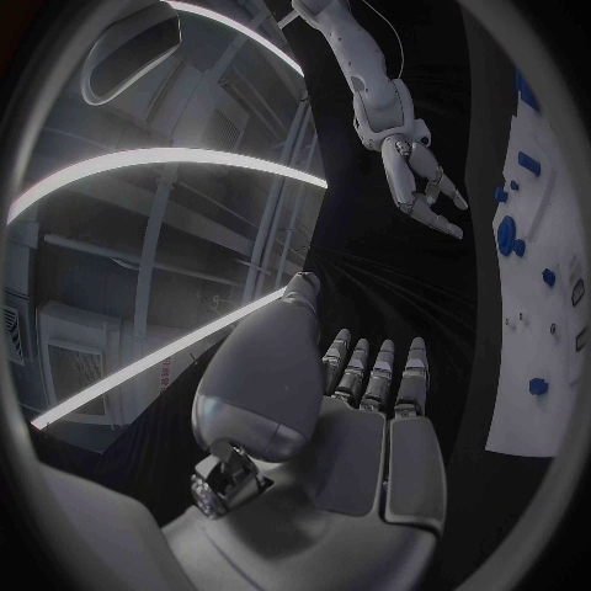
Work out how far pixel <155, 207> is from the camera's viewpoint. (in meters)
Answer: The camera is 1.324 meters from pixel <155, 207>.
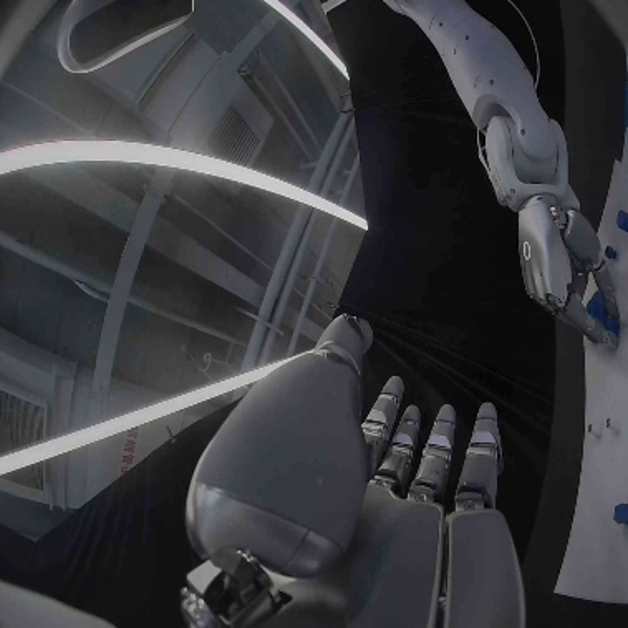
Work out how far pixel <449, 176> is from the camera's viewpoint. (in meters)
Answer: The camera is 1.057 meters from pixel <449, 176>.
